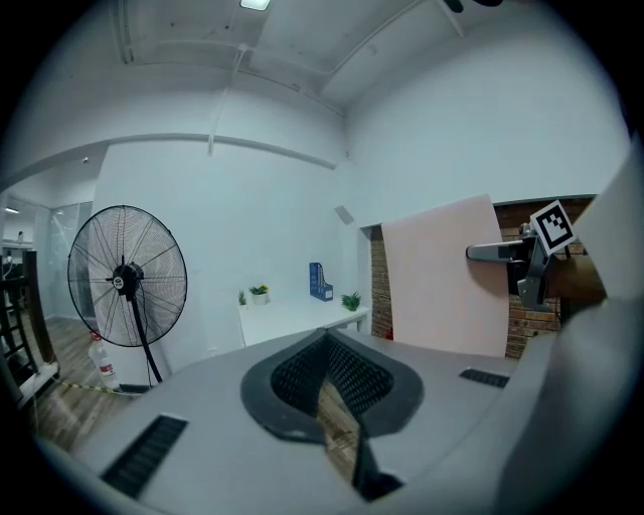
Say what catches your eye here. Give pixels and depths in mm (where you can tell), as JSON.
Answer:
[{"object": "folder", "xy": [443, 277]}, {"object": "file holder", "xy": [320, 283], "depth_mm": 1340}]

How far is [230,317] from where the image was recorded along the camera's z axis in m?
1.034

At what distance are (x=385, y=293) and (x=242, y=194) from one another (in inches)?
64.29

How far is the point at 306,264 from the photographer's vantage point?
140.2 cm

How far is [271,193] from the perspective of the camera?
122.6 centimetres

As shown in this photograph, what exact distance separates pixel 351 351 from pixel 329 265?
1467 millimetres

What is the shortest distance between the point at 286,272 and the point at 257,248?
31.8 cm

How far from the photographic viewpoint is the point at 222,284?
101.5 cm

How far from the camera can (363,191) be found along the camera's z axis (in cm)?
150.0

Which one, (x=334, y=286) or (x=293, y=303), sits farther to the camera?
(x=334, y=286)

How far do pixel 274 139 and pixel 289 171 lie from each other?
0.339 metres

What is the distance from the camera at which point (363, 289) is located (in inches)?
62.53

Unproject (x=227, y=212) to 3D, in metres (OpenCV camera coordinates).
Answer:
(-0.737, -0.331, 1.040)

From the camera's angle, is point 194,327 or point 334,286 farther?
point 334,286

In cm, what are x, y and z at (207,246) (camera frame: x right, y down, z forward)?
(-85.2, -6.2, 96.3)

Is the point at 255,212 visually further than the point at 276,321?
Yes

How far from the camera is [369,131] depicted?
1372mm

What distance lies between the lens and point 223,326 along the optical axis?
100.0 centimetres
